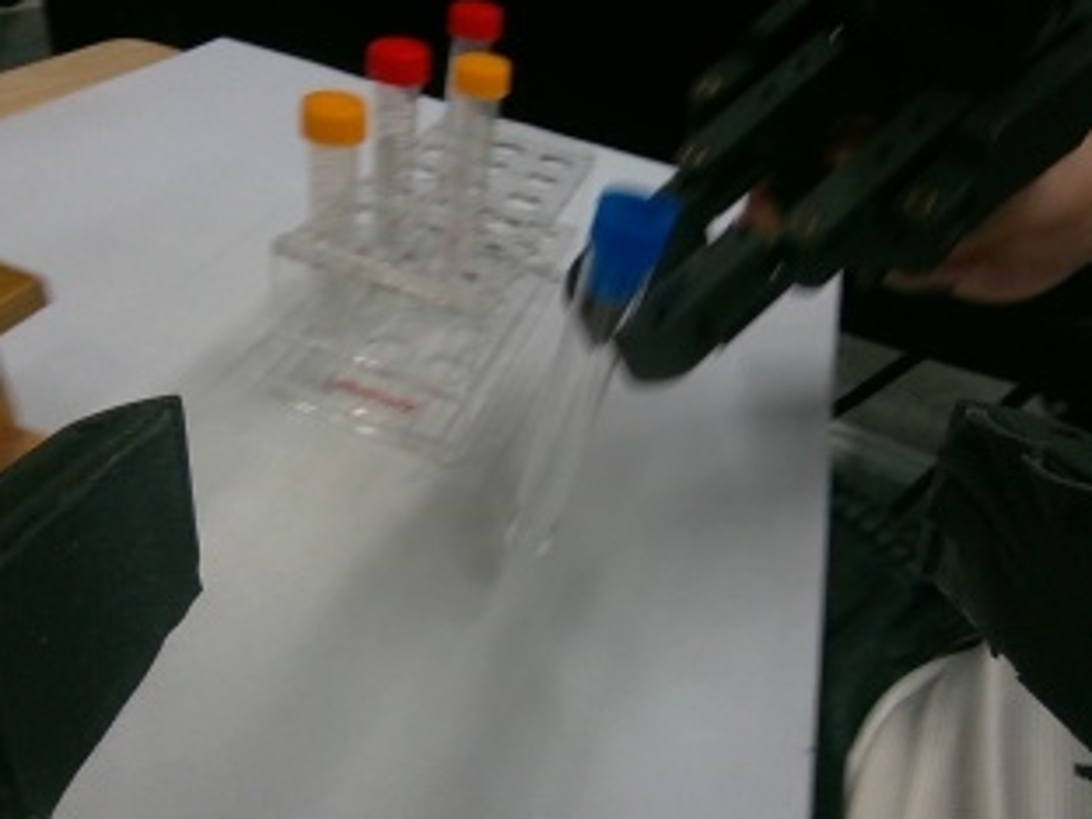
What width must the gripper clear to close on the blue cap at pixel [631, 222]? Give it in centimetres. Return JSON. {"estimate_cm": 1.4}
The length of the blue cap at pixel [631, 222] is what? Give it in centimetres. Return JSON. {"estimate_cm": 2.4}
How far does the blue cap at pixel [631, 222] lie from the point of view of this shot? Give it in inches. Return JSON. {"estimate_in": 6.0}
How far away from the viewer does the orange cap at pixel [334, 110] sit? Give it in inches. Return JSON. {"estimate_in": 9.3}
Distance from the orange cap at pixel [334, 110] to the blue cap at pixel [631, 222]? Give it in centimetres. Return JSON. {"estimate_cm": 12.5}
